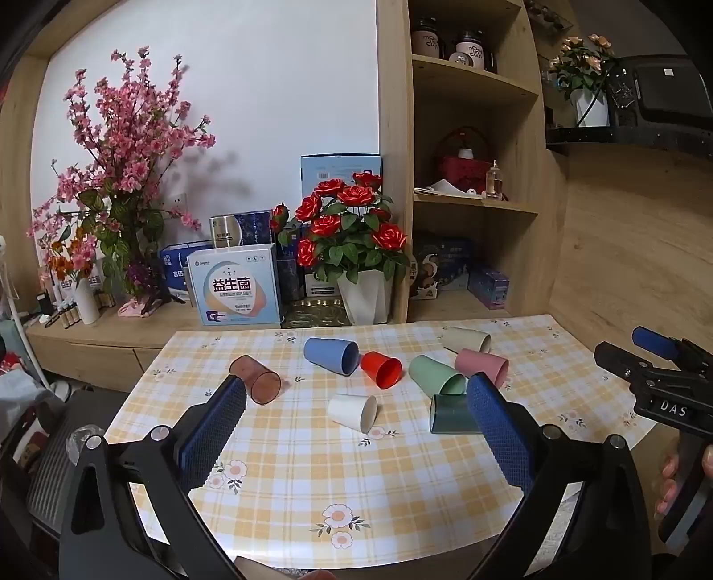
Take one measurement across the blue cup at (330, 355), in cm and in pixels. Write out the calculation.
Actual size ≈ 6.4 cm
Edge pixels: (328, 369), (334, 339)
Apparent size = √((334 - 328)² + (369 - 339)²) = 31 px
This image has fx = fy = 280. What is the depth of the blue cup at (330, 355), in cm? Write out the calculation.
Depth = focal length · actual size / apparent size = 280 · 6.4 / 31 = 57.8 cm
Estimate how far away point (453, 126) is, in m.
0.829
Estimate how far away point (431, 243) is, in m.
0.896
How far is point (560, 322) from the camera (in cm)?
72.2
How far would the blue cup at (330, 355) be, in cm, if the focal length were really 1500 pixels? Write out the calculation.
Depth = focal length · actual size / apparent size = 1500 · 6.4 / 31 = 309.7 cm
